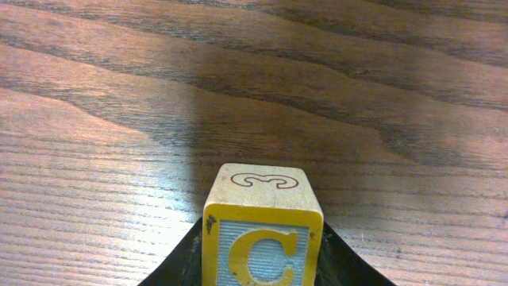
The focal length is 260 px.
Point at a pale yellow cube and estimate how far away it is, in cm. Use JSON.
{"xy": [263, 213], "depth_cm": 6.8}
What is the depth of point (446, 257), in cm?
9.6
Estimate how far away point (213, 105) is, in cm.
8.8
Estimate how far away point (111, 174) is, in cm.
9.6
